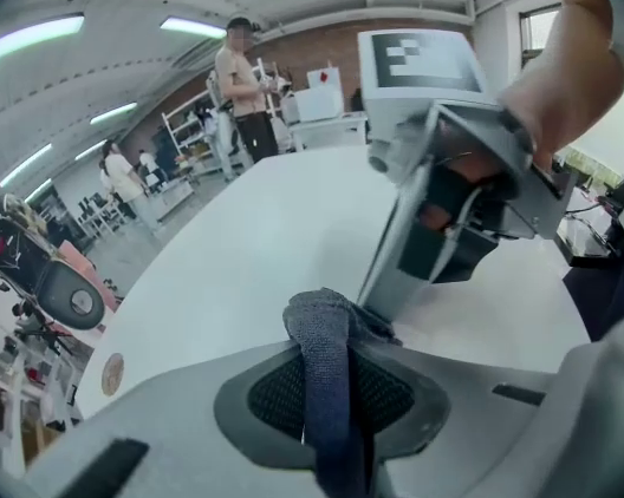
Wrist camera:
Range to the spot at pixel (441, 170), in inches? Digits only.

2.9

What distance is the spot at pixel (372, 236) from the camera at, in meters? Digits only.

0.224

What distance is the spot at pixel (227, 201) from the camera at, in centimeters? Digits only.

40.5

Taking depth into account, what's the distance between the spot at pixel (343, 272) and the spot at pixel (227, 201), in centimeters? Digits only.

35.0

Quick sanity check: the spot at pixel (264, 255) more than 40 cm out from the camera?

no

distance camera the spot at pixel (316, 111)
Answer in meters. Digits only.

1.352

